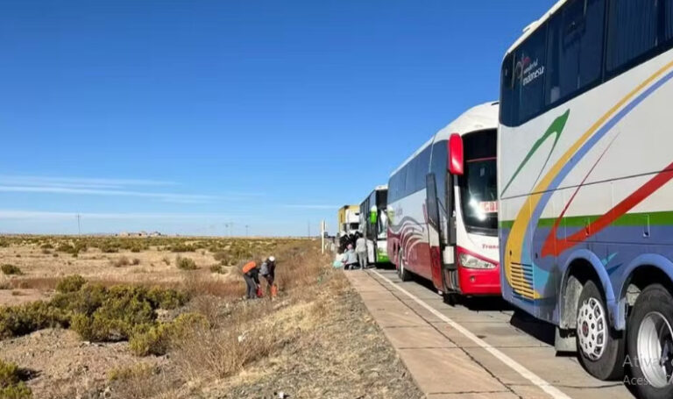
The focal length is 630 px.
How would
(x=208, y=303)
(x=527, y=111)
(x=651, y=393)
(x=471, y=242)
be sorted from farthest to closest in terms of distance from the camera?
(x=208, y=303)
(x=471, y=242)
(x=527, y=111)
(x=651, y=393)

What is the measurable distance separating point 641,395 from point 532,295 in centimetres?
261

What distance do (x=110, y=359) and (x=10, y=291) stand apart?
19.5 metres

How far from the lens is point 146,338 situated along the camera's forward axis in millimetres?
17156

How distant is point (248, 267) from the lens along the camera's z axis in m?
24.6

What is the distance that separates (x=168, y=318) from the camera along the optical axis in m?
23.2

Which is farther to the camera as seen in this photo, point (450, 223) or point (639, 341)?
point (450, 223)

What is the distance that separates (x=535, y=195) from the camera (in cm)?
775

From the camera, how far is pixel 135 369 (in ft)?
45.8

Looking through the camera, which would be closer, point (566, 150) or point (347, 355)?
point (566, 150)

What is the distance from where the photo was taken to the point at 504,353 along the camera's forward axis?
27.3 feet

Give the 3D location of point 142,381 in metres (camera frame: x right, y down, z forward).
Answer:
(-3.83, 3.58, 12.40)

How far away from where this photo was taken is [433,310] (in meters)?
12.9

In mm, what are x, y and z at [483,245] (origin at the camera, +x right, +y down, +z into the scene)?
(2861, 905, 12250)

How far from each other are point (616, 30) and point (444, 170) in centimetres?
769

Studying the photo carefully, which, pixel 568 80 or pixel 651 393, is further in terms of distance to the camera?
pixel 568 80

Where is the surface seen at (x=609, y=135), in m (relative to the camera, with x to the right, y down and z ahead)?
(2.46, -0.58, 5.67)

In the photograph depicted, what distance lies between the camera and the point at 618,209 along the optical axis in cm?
545

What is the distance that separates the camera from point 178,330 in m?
17.9

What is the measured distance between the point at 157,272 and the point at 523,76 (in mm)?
40700

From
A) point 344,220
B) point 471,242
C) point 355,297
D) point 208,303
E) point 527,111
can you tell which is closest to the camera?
point 527,111

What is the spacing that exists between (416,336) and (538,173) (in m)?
3.41

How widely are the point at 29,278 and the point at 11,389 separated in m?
29.6
